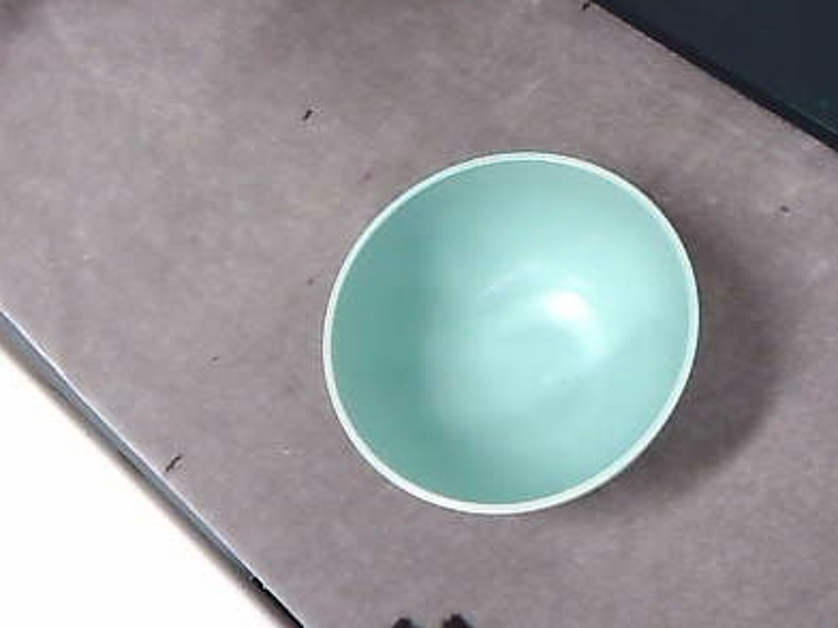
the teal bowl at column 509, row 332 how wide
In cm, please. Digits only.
12.2
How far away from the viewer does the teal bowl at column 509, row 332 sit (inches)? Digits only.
14.2
